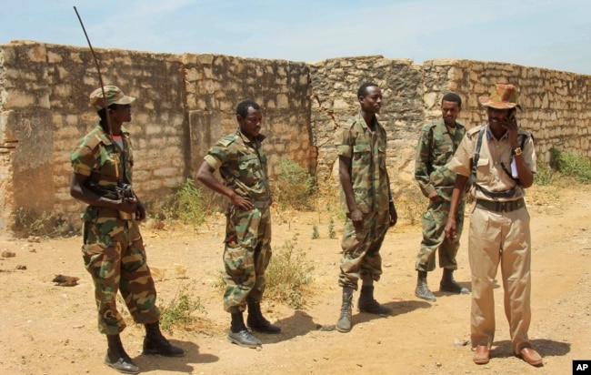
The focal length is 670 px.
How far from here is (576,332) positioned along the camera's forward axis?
16.5 feet

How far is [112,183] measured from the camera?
4.20m

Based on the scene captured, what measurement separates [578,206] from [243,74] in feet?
19.4

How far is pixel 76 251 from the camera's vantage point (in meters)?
7.63

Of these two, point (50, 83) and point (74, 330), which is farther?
point (50, 83)

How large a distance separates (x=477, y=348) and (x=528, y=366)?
336mm

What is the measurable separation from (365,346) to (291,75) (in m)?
7.33

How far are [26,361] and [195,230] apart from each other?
15.3ft

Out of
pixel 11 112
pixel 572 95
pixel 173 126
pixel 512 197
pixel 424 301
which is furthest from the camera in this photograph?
pixel 572 95

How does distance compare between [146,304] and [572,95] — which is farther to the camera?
[572,95]

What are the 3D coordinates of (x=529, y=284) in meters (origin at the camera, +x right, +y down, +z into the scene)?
(1.52, 0.63, 4.34)

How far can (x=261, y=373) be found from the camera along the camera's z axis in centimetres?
437

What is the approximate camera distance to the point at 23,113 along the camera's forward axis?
25.3 feet

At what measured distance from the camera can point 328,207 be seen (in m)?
10.6

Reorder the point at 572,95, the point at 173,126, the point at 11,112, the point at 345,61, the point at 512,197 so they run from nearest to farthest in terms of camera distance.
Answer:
the point at 512,197 → the point at 11,112 → the point at 173,126 → the point at 345,61 → the point at 572,95

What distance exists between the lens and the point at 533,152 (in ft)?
14.1

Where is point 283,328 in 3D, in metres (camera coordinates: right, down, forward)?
(-0.10, 1.11, 5.29)

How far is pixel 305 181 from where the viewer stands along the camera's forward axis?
11.2 meters

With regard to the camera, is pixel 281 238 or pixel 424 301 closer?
pixel 424 301

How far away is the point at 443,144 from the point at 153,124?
469 cm

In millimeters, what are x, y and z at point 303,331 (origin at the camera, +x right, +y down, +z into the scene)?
(60, 1126, 5230)

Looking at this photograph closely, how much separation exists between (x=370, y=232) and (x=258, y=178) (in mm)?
1072

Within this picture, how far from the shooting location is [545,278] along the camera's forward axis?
6.73 meters
